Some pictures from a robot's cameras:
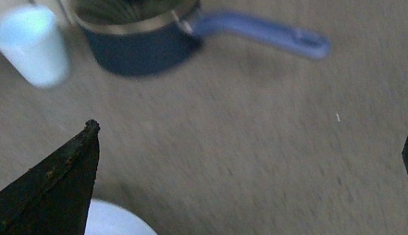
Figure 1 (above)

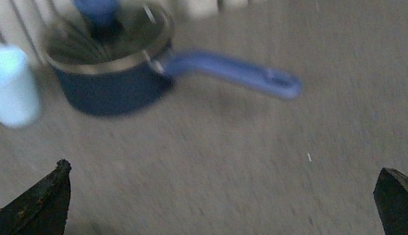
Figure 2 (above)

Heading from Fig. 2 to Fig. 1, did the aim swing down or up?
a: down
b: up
a

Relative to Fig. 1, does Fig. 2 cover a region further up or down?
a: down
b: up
b

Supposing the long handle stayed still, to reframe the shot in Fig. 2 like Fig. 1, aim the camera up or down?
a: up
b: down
b

